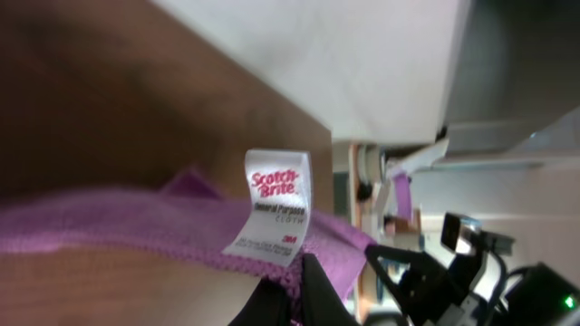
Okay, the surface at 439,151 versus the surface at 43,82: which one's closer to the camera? surface at 43,82
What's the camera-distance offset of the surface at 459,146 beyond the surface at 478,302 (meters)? 1.462
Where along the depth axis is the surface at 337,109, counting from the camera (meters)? 0.872
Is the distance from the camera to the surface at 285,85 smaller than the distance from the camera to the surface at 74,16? nope
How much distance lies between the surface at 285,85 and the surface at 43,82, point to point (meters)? 0.485
